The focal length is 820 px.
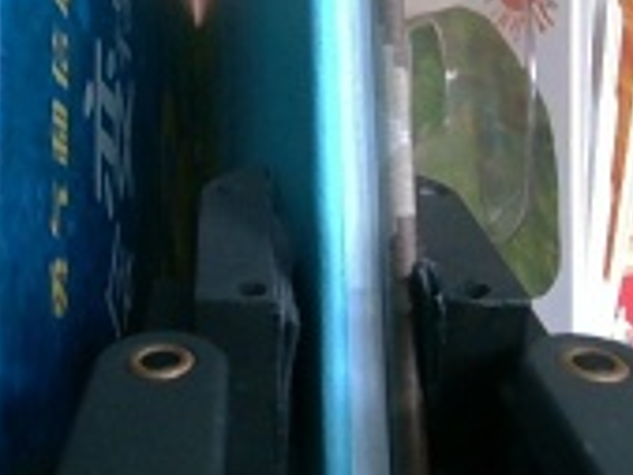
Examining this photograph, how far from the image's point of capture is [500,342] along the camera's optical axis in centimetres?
8.3

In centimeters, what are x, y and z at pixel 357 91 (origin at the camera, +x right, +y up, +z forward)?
(0.4, 1.5, 8.5)

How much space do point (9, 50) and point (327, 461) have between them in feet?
0.16

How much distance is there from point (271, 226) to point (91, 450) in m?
0.04

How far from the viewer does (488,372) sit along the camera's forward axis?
8.4cm

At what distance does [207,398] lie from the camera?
7.0cm

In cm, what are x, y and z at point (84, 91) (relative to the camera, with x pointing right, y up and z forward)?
(-3.0, 1.9, 10.1)

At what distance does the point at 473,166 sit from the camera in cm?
33.7

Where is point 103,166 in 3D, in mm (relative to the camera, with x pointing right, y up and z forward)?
(-31, 10, 114)

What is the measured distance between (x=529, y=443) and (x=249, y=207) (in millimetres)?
42

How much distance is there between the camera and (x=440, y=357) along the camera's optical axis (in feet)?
0.27

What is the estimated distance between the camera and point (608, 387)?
7.4 centimetres

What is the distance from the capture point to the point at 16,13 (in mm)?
76

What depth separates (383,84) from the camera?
0.09 m

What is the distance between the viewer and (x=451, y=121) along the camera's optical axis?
34.9 cm
